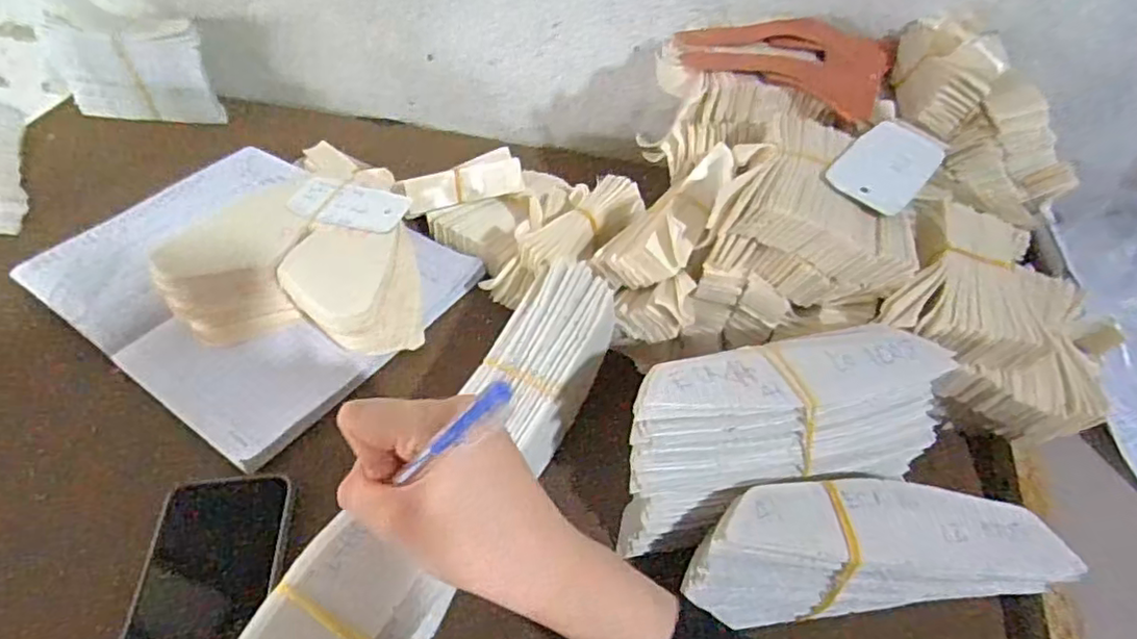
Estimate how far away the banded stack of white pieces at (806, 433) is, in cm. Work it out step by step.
Opposite edges: (630, 432), (956, 367)
True size ≈ 20.8 cm
Size in pixels = √((956 − 630)² + (432 − 367)²) = 332 px
Focal length ≈ 650 px
Distance = focal length × true size ÷ size in pixels = 650 × 20.8 ÷ 332 = 40.7 cm
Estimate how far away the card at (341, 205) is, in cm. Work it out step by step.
Opposite edges: (292, 195), (403, 217)
True size ≈ 9.9 cm
Size in pixels = √((403 − 292)² + (217 − 195)²) = 113 px
Distance = focal length × true size ÷ size in pixels = 650 × 9.9 ÷ 113 = 56.9 cm
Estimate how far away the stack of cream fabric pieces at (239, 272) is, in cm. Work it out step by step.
Opposite edges: (234, 200), (234, 343)
True size ≈ 12.1 cm
Size in pixels = 343 − 200 = 143 px
Distance = focal length × true size ÷ size in pixels = 650 × 12.1 ÷ 143 = 55.0 cm
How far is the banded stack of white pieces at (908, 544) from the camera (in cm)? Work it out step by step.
Opposite edges: (681, 586), (1064, 541)
True size ≈ 22.2 cm
Size in pixels = √((1064 − 681)² + (586 − 541)²) = 386 px
Distance = focal length × true size ÷ size in pixels = 650 × 22.2 ÷ 386 = 37.4 cm
